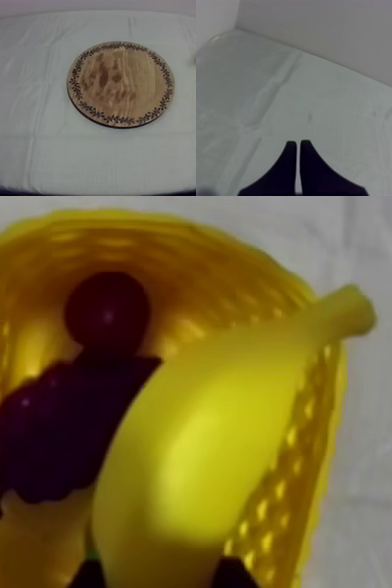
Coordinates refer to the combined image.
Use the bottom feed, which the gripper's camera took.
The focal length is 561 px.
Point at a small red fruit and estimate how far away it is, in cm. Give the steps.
Location: (105, 308)
Edge pixels: (65, 313), (149, 313)
Apparent size = 149 - 65 = 84 px
True size ≈ 4.4 cm
Distance = focal length × true size / apparent size = 561 × 4.4 / 84 = 29.4 cm
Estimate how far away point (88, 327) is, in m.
0.276
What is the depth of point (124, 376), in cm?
28.6
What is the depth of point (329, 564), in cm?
37.1
